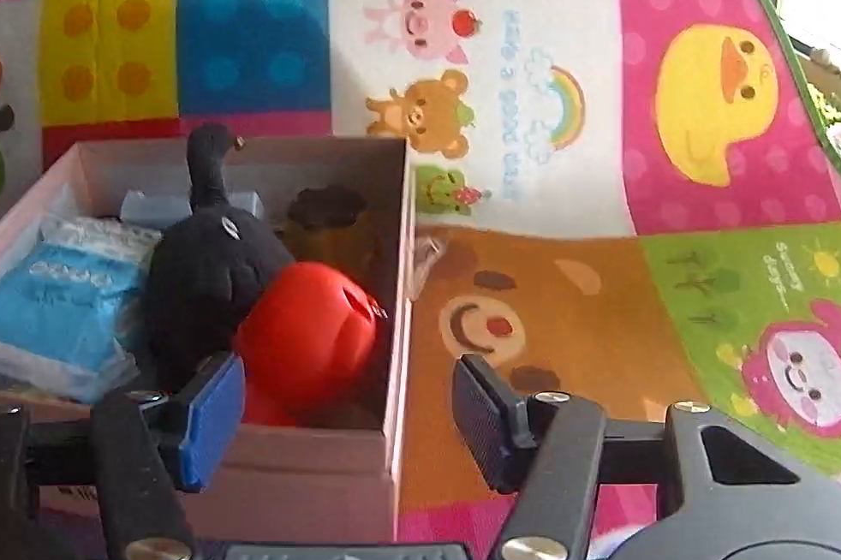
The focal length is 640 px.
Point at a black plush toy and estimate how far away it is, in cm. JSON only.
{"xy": [208, 271], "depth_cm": 24.6}
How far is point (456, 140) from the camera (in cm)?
41.8
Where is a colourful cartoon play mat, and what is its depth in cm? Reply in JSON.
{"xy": [593, 66], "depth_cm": 40.8}
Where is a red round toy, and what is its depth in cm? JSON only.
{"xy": [312, 322], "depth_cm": 20.7}
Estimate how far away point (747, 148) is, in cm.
42.1
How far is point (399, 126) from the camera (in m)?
0.417
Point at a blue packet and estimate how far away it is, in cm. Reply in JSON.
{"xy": [63, 297], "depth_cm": 24.7}
